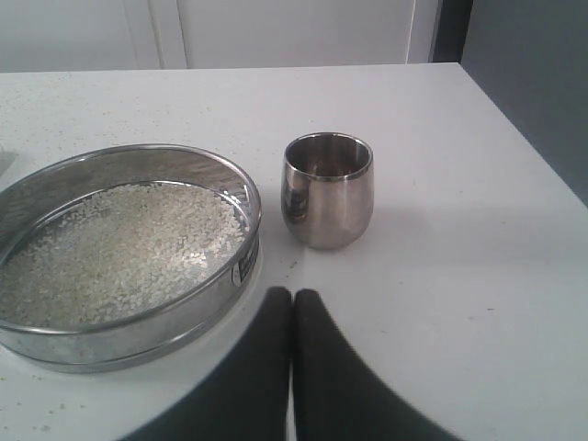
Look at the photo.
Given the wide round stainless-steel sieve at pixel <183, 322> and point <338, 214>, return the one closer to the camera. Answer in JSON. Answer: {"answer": "wide round stainless-steel sieve at pixel <183, 322>"}
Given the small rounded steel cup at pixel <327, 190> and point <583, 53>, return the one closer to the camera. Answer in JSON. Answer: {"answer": "small rounded steel cup at pixel <327, 190>"}
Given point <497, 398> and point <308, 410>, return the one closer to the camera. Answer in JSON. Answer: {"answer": "point <308, 410>"}
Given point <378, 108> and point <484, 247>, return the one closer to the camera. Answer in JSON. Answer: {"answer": "point <484, 247>"}
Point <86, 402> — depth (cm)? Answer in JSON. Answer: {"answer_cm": 26.8}
